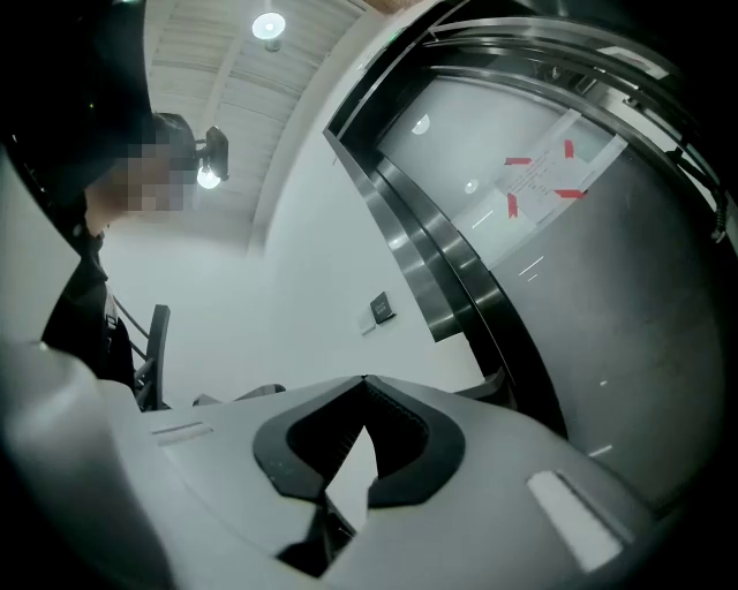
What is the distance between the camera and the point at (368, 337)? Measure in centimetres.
67 cm
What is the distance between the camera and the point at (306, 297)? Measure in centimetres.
124 cm
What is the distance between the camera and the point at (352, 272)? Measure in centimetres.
81 cm
